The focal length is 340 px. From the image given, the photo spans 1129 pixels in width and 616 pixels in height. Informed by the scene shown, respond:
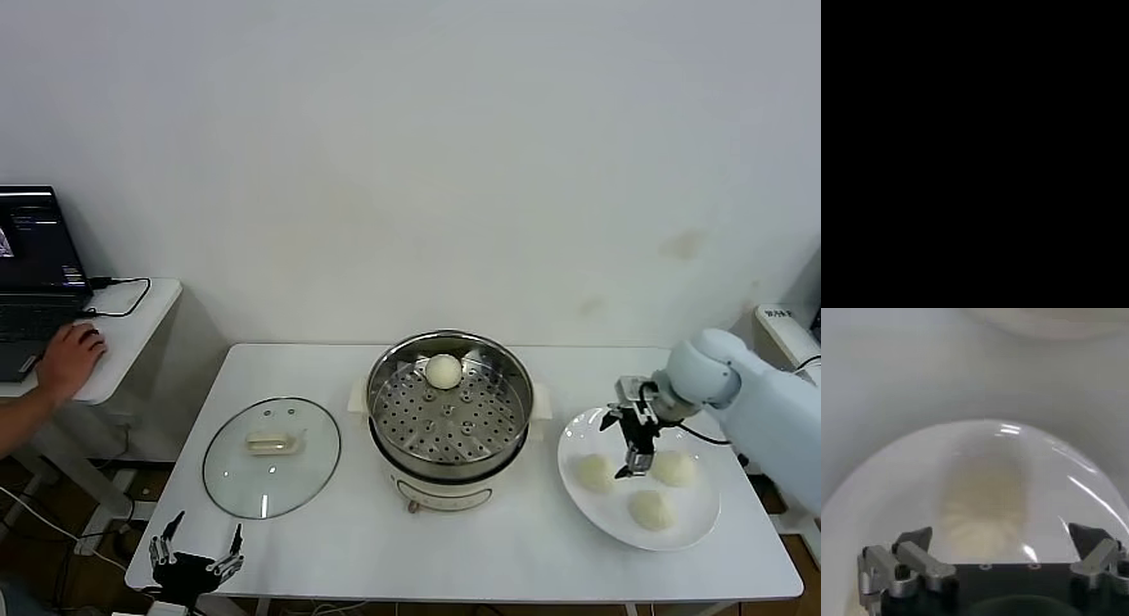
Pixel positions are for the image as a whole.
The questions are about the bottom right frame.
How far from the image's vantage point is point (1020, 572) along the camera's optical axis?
0.519ft

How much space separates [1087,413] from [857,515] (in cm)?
23.4

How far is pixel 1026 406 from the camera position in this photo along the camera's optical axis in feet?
1.067

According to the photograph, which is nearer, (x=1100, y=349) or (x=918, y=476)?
(x=918, y=476)

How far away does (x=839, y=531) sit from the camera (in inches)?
11.45

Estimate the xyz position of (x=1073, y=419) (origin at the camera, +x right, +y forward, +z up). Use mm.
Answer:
(97, 329, 42)

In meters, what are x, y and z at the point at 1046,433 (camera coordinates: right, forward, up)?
(0.065, 0.304, 0.026)

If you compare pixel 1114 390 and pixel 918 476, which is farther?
pixel 1114 390

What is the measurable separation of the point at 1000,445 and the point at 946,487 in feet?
0.200

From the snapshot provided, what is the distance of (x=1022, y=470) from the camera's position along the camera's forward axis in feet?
1.019

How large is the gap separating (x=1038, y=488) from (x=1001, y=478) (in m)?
0.036

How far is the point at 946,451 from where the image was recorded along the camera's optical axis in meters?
0.299

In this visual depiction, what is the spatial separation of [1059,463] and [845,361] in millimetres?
218

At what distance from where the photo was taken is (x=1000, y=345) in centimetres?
32.4

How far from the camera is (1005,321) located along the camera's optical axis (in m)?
0.324

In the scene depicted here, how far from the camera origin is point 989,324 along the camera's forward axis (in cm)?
32.3
